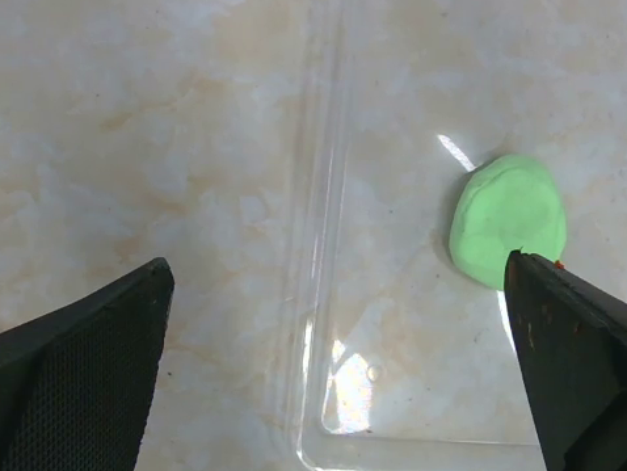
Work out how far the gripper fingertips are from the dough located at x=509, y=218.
20.7 cm
